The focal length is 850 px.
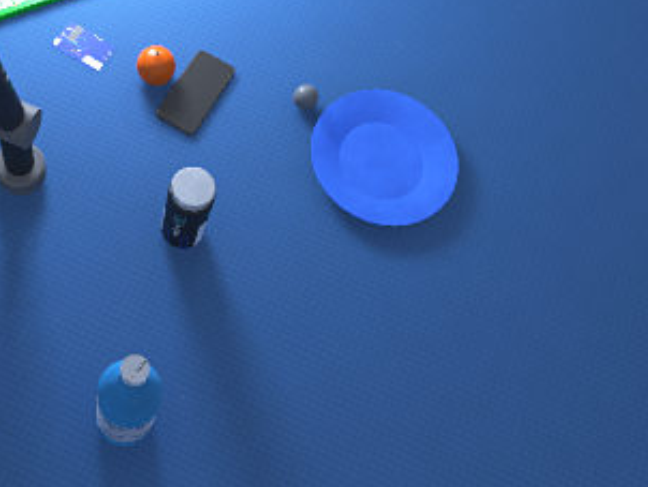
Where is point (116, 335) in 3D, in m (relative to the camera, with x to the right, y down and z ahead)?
(-0.288, 0.129, 1.156)

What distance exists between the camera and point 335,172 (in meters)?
1.33

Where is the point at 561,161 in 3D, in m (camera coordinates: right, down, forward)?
(0.374, -0.129, 1.450)

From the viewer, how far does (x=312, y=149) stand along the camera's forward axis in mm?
1321

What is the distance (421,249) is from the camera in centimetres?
132.8

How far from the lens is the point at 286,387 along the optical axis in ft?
3.92

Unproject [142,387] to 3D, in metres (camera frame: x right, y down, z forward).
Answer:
(-0.192, 0.153, 0.882)

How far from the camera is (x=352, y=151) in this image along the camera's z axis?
53.41 inches

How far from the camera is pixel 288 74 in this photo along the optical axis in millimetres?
1384

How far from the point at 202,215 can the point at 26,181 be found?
0.27 meters

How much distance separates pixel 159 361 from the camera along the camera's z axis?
1.16 metres

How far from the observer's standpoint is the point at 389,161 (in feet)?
4.48

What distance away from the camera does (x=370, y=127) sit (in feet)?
4.53
